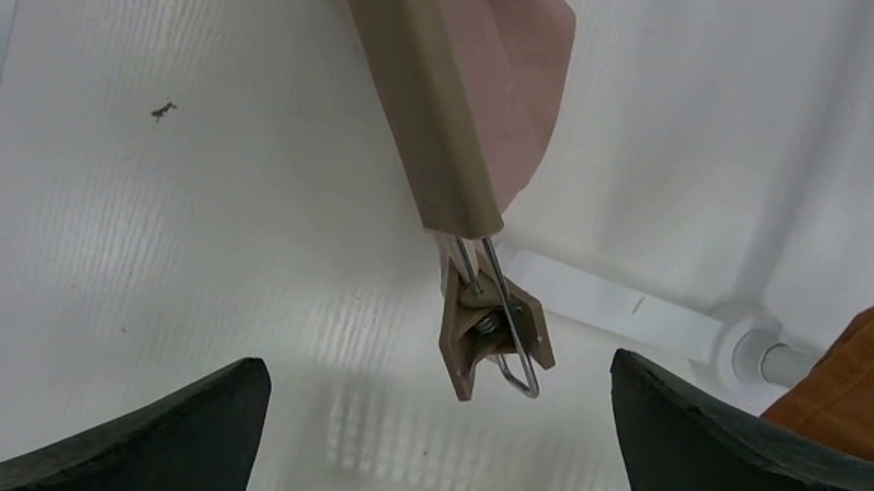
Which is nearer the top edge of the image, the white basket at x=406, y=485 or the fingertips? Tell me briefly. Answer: The fingertips are closer to the top edge than the white basket at x=406, y=485.
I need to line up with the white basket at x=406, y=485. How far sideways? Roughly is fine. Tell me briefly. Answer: Around 26 mm to the left.
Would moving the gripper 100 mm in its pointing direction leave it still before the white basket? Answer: No.
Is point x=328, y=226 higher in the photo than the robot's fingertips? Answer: Yes.
